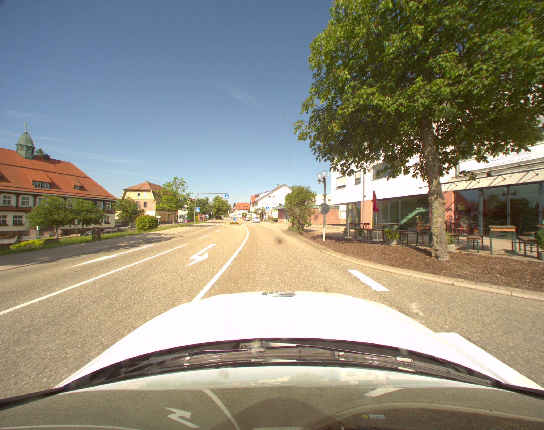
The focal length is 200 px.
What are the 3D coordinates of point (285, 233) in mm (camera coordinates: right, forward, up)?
(848, 17551, -1648)

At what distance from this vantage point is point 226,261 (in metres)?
6.76

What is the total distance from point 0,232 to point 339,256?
57959 millimetres

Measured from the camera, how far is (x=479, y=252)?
20.2 feet

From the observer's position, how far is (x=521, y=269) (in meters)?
4.55

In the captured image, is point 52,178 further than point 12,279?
Yes

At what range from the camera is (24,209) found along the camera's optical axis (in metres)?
38.0

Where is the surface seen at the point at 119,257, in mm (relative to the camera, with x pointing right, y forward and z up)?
(-5789, 7518, -1610)

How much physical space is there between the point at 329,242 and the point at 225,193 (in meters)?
33.6

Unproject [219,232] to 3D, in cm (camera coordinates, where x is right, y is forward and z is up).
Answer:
(-514, 1845, -169)

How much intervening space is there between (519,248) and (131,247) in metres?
15.5

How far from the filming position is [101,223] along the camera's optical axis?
2002 inches

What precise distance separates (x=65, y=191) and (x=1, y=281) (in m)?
55.9

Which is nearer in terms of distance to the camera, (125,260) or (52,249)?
(125,260)

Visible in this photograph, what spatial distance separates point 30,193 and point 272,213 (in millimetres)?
49952

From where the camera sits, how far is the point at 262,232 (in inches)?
731

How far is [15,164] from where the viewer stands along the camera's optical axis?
40.1 meters

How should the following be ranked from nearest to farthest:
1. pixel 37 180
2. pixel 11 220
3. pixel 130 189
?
pixel 11 220, pixel 37 180, pixel 130 189

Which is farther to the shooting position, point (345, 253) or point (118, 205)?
point (118, 205)

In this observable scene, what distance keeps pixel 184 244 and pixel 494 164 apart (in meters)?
15.6

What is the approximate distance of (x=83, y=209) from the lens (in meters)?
39.9

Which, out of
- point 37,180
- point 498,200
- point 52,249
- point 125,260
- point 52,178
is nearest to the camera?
point 125,260

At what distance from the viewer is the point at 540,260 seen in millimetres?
4970
